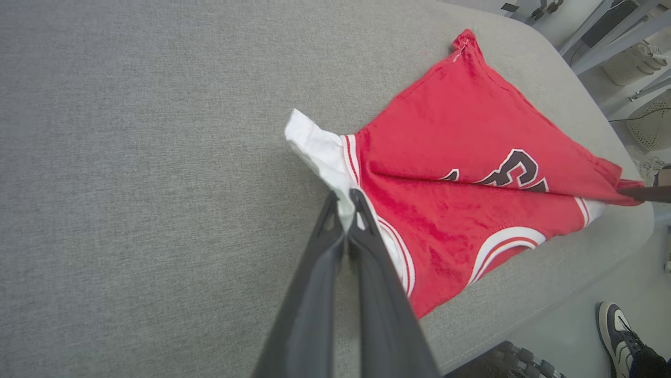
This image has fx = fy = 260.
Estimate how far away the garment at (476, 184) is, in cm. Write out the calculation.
Real span: about 20.4 cm
Endpoints: (421, 78), (513, 255)
Apparent span = sqrt((513 - 421)^2 + (255 - 78)^2) = 199 px
Depth = focal length * real span / apparent span = 260 * 20.4 / 199 = 26.7 cm
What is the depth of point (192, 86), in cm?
20.8
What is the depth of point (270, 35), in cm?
25.7
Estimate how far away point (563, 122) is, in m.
0.39
